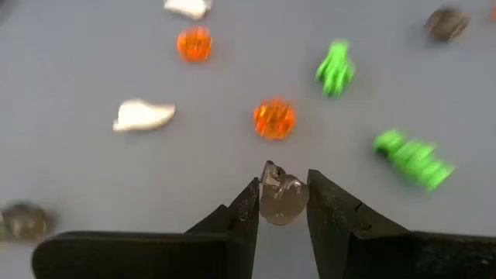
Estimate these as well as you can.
Query: The white ghost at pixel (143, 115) lands on which side, right or left, if the image is flipped top-to-bottom?
Result: left
Query: Suppose the picture is drawn on a screen starting at its bottom row. Which shows up first, the green skeleton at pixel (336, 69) or the translucent orange plastic pumpkin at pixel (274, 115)?
Result: the translucent orange plastic pumpkin
Query: If you spun the picture half a turn, which of the white ghost or the green skeleton would sit higher in the frame?
Result: the white ghost
Query: From the camera's view, is the claim 'the white ghost is not left of the translucent orange plastic pumpkin' mistaken?
Result: yes
